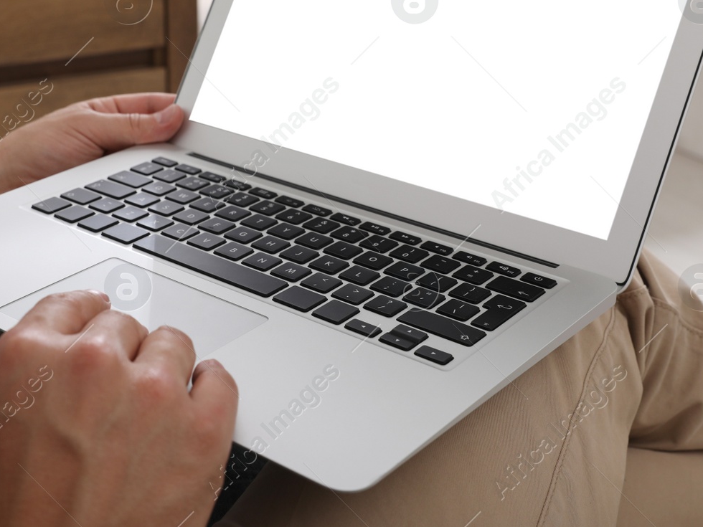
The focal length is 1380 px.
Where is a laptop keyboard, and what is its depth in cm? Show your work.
Pixel: (304, 254)
Edge pixels: (38, 203), (516, 314)
Apparent size = √((516 - 38)² + (314 - 203)²) = 491 px
Physical size ≈ 24.2 cm
Depth = focal length × physical size / apparent size = 1380 × 24.2 / 491 = 68.0 cm
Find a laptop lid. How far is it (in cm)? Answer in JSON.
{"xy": [466, 42], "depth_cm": 72.0}
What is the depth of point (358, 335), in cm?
61.3
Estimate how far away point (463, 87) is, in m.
0.72
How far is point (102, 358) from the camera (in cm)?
56.0
